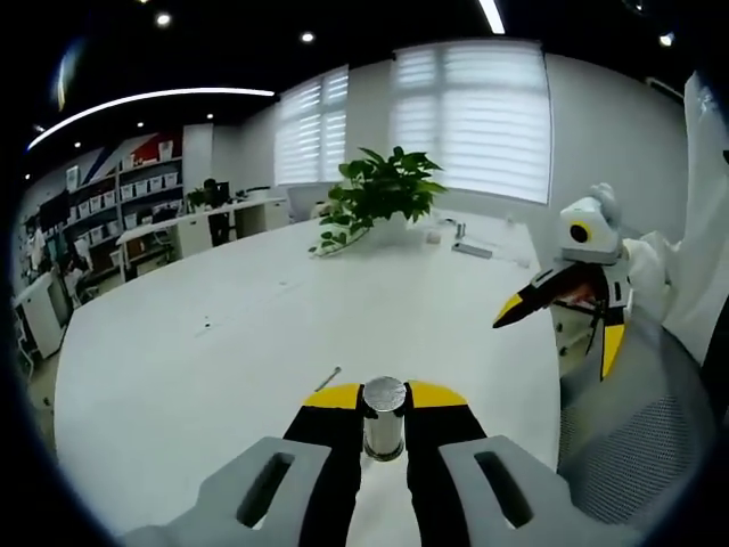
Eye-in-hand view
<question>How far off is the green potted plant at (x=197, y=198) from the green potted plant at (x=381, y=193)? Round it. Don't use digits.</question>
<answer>One hundred fifteen inches</answer>
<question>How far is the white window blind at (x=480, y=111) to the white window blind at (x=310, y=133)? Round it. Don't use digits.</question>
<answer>Ninety-four inches</answer>
